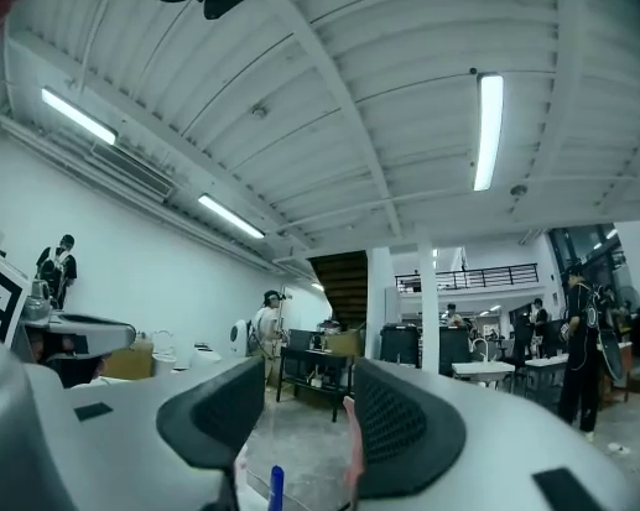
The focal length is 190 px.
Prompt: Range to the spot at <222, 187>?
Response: 2.42 m

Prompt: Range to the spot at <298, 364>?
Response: 2.83 m

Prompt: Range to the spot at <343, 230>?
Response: 3.35 m

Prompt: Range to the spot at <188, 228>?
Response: 2.75 m

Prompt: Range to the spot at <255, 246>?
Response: 4.22 m

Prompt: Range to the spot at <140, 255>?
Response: 2.27 m

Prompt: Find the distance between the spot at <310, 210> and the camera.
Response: 2.91 m

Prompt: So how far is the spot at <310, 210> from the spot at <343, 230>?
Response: 0.77 m

